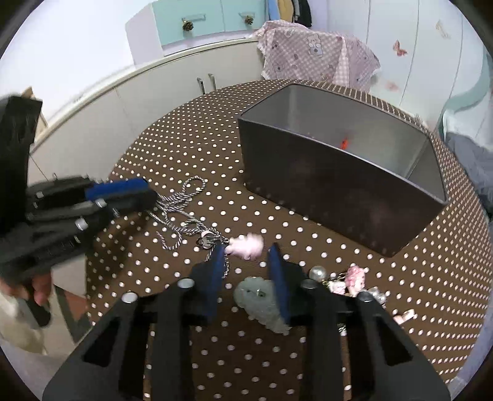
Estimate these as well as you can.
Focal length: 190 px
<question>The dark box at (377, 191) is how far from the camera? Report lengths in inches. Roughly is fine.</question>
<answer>About 3 in</answer>
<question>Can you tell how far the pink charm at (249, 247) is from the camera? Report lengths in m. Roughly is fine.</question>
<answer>About 0.13 m</answer>
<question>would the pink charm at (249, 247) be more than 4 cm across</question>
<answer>No</answer>
